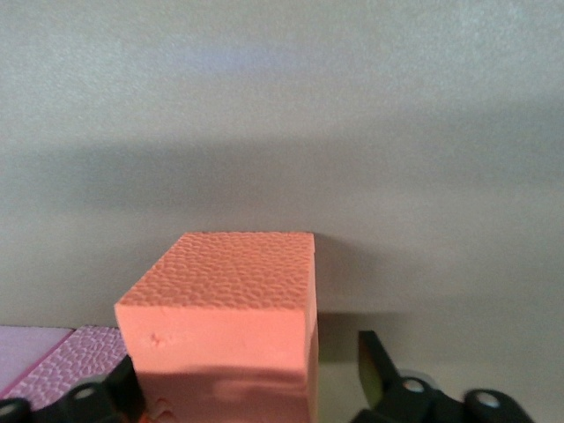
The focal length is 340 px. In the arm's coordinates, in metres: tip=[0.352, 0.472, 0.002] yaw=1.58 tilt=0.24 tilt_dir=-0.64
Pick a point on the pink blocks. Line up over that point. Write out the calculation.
Pink blocks: pixel (53, 352)
Spot straight below the gripper: (263, 329)
Error right in the image ≈ -0.100 m
Error up in the image ≈ -0.008 m
Image right, in the arm's axes = (cos(yaw), sin(yaw)) = (cos(1.58), sin(1.58)) = (-0.009, 1.000)
Image up, in the arm's axes = (-sin(yaw), cos(yaw)) = (-1.000, -0.009)
Move = error right * image right + error up * image up = -0.100 * (-0.009, 1.000) + (-0.008) * (-1.000, -0.009) = (0.009, -0.100) m
Target = tip + move = (0.352, 0.472) + (0.009, -0.100) = (0.361, 0.372) m
Length of the move = sqrt(0.009^2 + (-0.100)^2) = 0.100 m
Lined up before moving (within 0.02 m)? 0.100 >= 0.02, so no
